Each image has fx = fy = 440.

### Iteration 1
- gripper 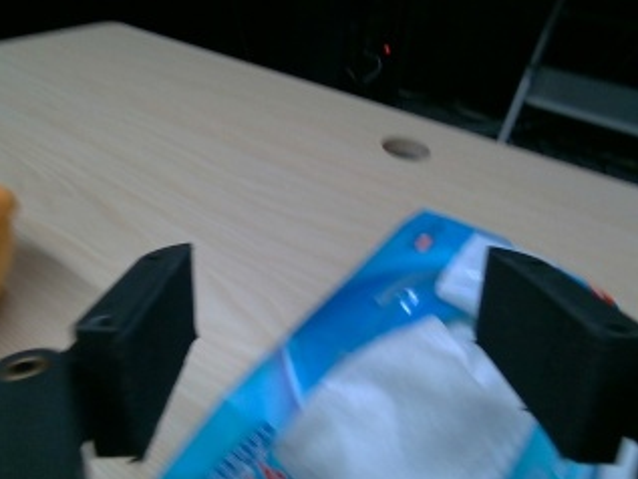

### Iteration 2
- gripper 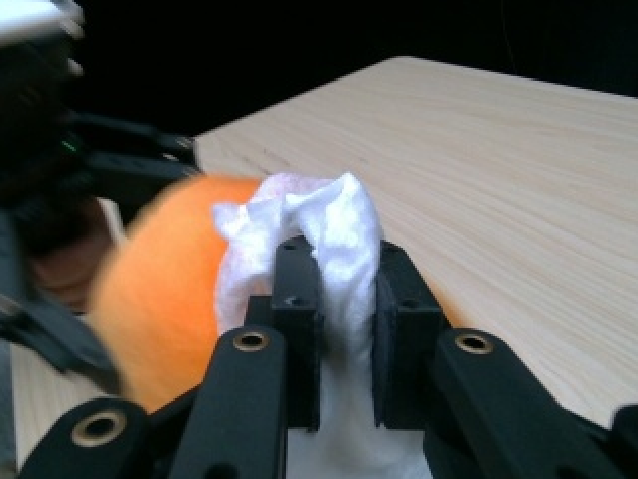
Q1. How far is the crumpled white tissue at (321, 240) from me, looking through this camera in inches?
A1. 3.7 in.

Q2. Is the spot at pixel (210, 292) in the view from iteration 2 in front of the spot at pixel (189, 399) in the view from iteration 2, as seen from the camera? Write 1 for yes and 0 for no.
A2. 0

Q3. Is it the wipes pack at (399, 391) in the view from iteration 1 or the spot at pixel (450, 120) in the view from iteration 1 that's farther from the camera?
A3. The spot at pixel (450, 120) in the view from iteration 1.

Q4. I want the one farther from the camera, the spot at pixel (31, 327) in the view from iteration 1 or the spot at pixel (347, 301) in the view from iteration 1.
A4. The spot at pixel (31, 327) in the view from iteration 1.

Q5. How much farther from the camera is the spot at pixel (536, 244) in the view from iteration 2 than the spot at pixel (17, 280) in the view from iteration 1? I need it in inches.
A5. 2.1 in.

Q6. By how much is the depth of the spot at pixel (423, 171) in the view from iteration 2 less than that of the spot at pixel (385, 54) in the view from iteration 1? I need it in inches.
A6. 57.7 in.

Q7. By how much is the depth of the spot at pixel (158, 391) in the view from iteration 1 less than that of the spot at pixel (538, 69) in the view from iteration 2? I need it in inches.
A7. 57.6 in.

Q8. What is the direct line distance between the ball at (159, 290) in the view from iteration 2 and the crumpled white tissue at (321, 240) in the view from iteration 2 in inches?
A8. 1.9 in.

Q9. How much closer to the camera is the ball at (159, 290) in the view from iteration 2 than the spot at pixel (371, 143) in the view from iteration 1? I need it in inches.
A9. 13.1 in.

